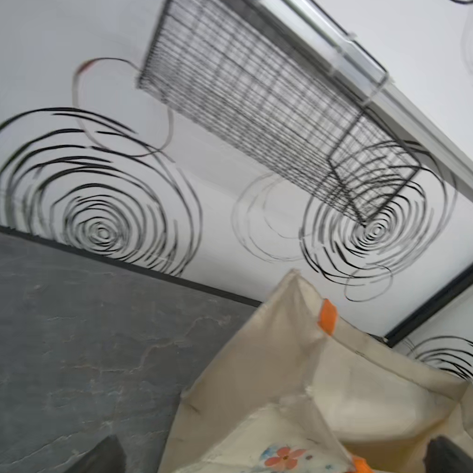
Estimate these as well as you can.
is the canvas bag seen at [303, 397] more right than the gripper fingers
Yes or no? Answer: yes
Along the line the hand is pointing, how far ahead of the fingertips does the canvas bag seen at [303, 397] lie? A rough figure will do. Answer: 0.10m
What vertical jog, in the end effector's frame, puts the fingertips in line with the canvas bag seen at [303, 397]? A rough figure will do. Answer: down: 0.09m
